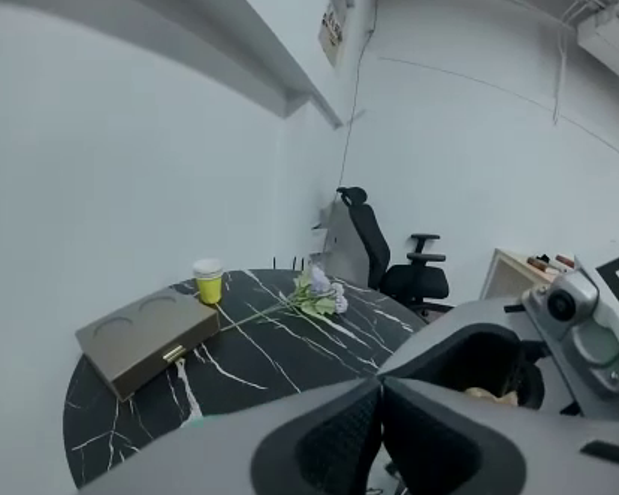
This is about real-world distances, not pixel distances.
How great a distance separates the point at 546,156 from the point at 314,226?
7.050ft

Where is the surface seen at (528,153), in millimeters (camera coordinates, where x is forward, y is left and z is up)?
(1293, -1792, 895)

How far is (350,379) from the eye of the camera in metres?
0.366

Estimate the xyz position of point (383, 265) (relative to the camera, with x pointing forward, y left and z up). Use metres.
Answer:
(1.617, -0.547, -0.131)

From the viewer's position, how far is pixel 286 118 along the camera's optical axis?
1.154 metres

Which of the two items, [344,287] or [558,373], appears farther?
[344,287]

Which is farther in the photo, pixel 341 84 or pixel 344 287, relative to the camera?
pixel 341 84

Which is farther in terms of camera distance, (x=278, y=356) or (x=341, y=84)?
(x=341, y=84)

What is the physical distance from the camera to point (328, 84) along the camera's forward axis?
3.731 feet

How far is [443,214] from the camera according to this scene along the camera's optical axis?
166.8 cm

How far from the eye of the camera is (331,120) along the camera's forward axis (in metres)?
1.502

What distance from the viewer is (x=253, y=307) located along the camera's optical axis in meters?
0.584

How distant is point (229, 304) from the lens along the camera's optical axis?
1.932ft

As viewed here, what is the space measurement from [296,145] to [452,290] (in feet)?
5.922

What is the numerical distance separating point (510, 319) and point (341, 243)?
1838 millimetres

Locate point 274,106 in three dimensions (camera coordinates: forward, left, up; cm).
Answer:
(102.6, 19.2, 66.1)

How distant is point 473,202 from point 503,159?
1.553ft

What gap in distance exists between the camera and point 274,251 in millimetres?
1362

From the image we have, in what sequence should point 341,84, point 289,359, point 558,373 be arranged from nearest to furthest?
point 558,373
point 289,359
point 341,84

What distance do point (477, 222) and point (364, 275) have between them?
1130 millimetres

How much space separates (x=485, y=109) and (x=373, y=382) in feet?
7.234

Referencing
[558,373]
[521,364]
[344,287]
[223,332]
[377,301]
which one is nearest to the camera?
[558,373]

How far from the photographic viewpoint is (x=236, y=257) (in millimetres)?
1015
